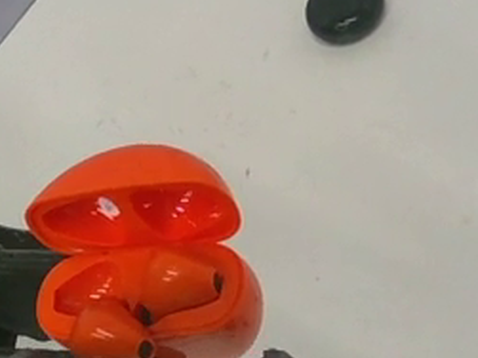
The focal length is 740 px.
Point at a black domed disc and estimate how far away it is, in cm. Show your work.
Position in the image: (345, 2)
Edge pixels: (307, 8), (383, 8)
Size in the image = 383 − 307 = 76 px
Actual size ≈ 4.7 cm
Distance from the camera = focal length × actual size ÷ size in the image = 740 × 4.7 ÷ 76 = 45.8 cm
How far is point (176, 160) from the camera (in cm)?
15.0
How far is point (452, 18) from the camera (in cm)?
44.2
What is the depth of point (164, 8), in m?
0.557
